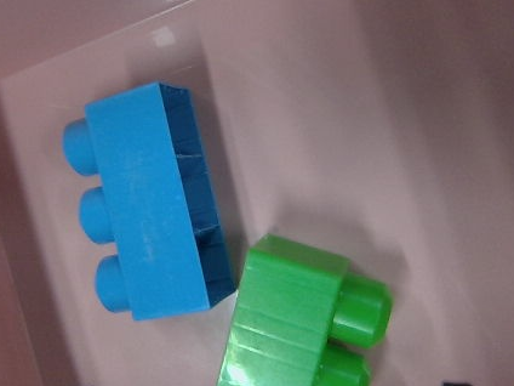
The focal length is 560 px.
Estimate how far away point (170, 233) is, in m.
0.231
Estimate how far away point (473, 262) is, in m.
0.226
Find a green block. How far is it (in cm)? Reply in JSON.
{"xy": [300, 300], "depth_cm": 21.7}
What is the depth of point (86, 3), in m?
0.231
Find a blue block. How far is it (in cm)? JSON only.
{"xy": [152, 206], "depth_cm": 23.3}
